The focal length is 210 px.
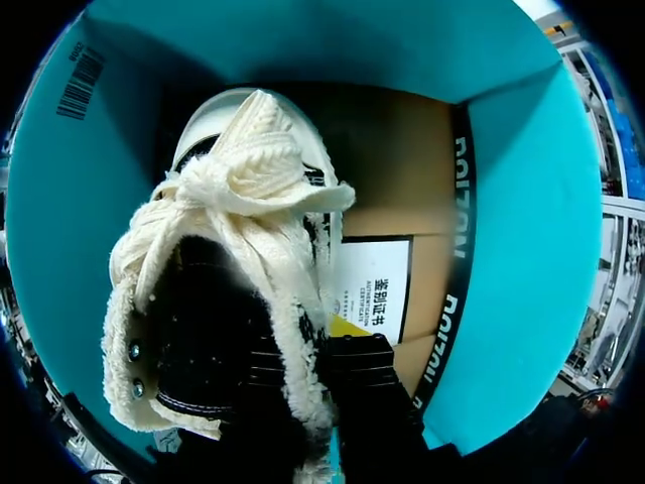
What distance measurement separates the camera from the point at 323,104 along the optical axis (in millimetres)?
154

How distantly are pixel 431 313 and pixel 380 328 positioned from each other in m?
0.059

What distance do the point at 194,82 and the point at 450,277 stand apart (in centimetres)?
29.4

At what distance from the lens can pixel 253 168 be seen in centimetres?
6.5

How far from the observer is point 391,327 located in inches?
7.58

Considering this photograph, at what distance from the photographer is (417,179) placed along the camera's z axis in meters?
0.172

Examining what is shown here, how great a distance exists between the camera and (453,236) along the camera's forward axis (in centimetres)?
18.2

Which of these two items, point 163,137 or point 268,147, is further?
point 163,137

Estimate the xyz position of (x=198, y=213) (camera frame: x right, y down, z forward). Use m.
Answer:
(-0.039, -0.008, 0.058)

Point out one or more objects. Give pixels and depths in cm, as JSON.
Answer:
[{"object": "shoe", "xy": [252, 182], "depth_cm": 6.4}, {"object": "shoebox", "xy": [505, 202], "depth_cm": 12.1}]

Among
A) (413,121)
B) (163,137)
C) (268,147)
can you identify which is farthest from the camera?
(413,121)

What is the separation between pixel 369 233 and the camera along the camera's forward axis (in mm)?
176

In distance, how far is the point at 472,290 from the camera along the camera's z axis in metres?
0.156

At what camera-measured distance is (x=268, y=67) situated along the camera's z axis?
4.60 inches

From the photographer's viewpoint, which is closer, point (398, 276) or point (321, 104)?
point (321, 104)

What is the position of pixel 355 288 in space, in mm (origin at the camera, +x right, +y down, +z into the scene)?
(27, 43, 183)

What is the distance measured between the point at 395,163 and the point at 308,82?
104 millimetres

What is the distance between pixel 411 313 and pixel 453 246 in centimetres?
7.8
